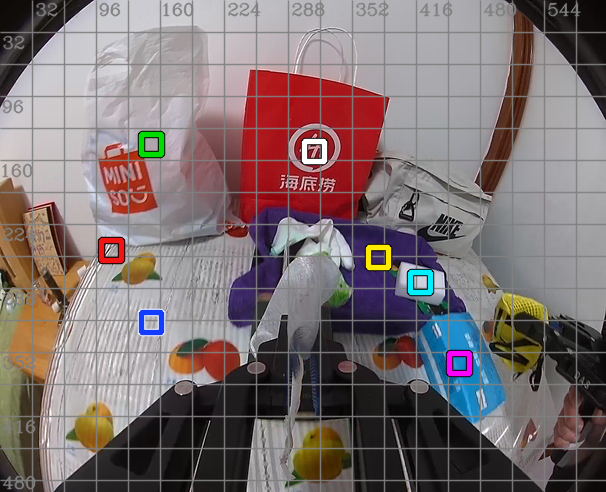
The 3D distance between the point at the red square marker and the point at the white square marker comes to 38.6 cm.
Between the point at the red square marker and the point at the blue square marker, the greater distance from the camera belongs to the point at the red square marker.
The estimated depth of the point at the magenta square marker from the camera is 21.2 cm.
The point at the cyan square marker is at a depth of 32.6 cm.
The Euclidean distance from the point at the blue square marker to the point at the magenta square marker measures 38.5 cm.
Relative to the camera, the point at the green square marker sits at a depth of 20.8 cm.
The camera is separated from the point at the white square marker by 34.4 cm.
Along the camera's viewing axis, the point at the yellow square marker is 41.5 cm out.
